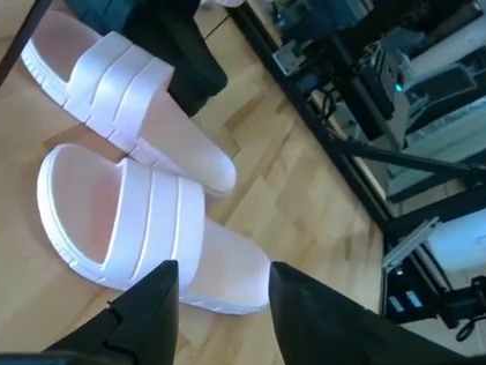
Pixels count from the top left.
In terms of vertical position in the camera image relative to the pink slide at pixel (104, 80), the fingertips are further down.
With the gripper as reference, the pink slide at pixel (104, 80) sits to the left.
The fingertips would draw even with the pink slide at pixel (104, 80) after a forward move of 23 centimetres.
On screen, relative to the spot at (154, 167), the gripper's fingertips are lower.
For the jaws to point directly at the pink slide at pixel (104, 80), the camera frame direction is up.
